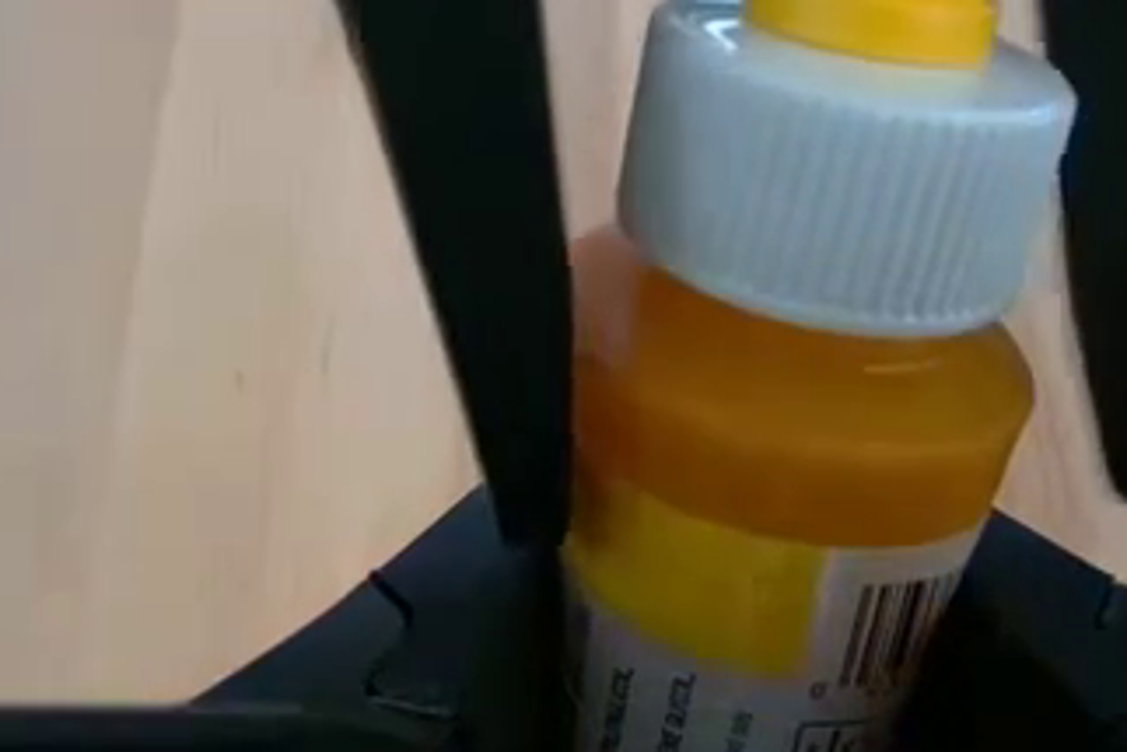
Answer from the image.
Measuring in pixels up from the bottom edge of the photo, is the small bottle seen at <806, 396> at a lesser height than the white cap seen at <838, 176>? Yes
Which is nearer to bumping into the top border of the picture: the small bottle seen at <806, 396> or the white cap seen at <838, 176>? The white cap
